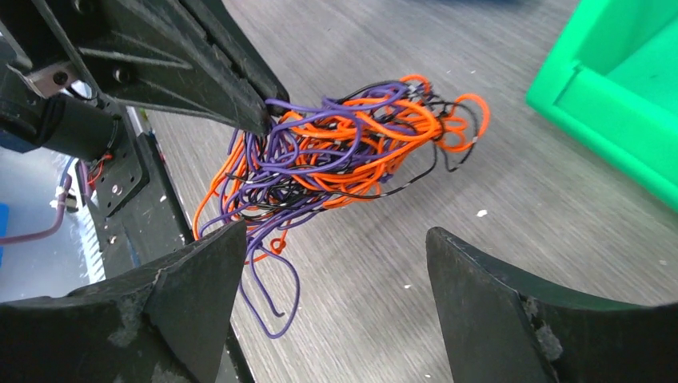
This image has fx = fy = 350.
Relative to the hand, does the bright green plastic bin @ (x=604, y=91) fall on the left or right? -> right
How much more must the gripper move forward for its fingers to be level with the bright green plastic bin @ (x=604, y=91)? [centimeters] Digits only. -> 4.8
